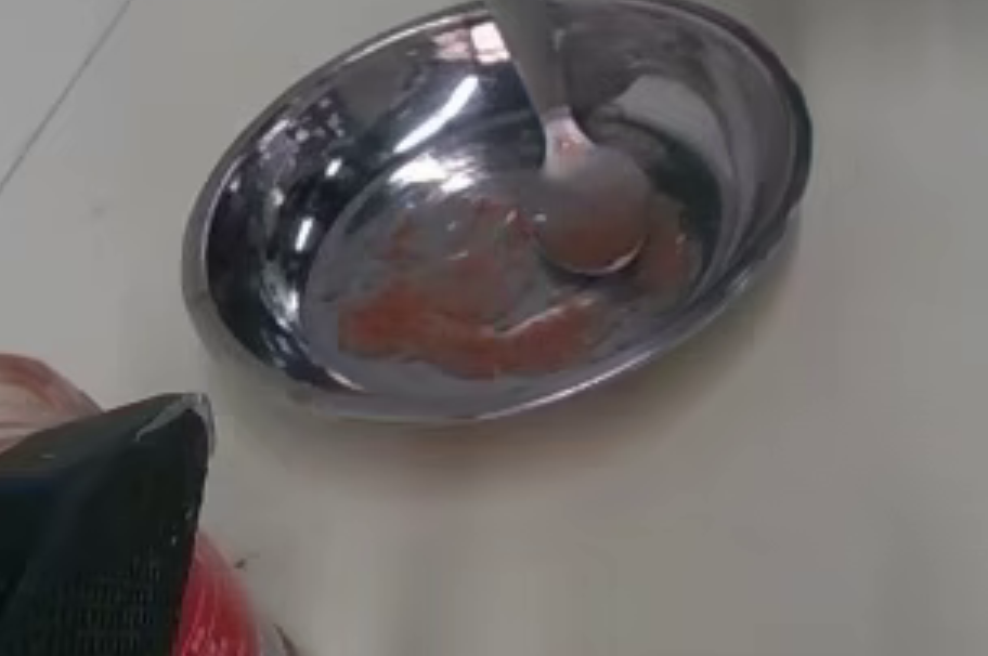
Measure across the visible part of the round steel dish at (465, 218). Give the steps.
Physical size ≈ 13.3 cm
Edge pixels: (191, 318), (799, 97)
Apparent size = √((799 − 191)² + (318 − 97)²) = 647 px
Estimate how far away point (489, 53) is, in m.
0.316
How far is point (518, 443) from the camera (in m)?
0.254
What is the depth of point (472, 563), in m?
0.237
